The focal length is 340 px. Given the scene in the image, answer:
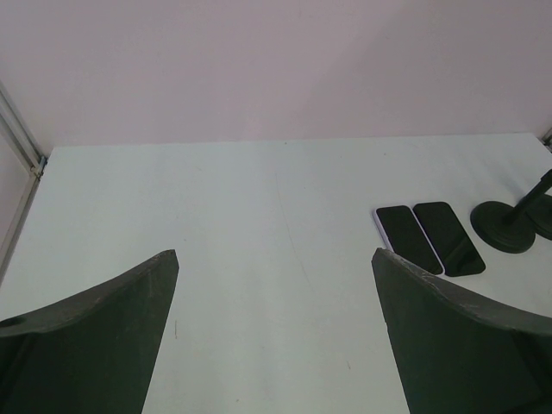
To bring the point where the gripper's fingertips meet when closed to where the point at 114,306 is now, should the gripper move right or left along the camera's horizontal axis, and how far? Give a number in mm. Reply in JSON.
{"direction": "left", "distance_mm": 43}

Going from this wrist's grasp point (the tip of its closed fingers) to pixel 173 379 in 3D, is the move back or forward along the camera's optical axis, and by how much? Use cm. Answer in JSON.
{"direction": "forward", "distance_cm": 27.5}

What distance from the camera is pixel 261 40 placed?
1.826 ft

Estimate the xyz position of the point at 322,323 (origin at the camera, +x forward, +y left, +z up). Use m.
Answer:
(0.488, -0.063, -0.165)

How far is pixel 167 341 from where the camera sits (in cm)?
45.3

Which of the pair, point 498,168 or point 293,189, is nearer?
point 293,189

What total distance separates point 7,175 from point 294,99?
0.54 meters

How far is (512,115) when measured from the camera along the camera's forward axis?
2.554 feet

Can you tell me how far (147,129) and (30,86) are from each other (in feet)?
0.63

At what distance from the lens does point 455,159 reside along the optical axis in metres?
0.75

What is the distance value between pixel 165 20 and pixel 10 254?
446 mm

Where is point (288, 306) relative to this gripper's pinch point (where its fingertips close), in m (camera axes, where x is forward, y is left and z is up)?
(0.350, -0.016, -0.126)

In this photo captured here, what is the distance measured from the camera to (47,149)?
2.165ft

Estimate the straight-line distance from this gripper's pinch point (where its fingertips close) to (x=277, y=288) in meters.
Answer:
0.38

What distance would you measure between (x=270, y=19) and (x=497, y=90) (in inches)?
20.29

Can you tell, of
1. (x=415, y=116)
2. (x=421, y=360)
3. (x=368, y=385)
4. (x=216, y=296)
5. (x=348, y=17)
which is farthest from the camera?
(x=415, y=116)

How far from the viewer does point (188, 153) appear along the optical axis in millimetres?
682

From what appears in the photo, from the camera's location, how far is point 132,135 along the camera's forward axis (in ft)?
2.19

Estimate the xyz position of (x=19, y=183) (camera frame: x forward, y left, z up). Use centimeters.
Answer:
(62.7, 48.8, 5.0)

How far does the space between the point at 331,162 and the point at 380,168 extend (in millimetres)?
104

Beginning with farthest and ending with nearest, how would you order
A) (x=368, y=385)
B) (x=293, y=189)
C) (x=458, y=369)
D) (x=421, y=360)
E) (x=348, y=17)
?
(x=293, y=189) > (x=348, y=17) > (x=368, y=385) > (x=421, y=360) > (x=458, y=369)

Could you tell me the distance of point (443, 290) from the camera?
9.4 cm

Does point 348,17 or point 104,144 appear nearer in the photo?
point 348,17

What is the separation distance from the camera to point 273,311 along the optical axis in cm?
49.2

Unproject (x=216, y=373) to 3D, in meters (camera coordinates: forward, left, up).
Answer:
(0.434, 0.080, -0.211)

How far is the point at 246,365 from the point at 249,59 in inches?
19.09

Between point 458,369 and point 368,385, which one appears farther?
point 368,385
